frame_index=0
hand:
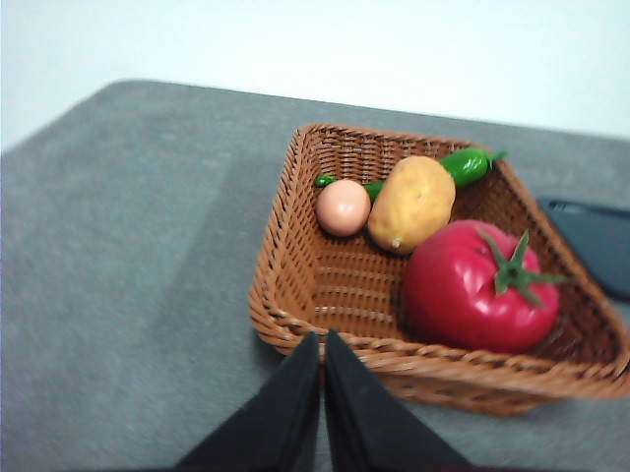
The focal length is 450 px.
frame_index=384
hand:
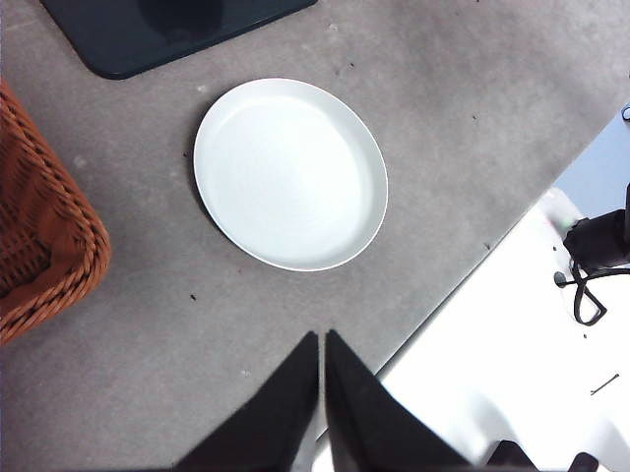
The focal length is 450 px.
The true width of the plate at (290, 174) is nineteen centimetres.
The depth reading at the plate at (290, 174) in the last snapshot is forty-two centimetres.
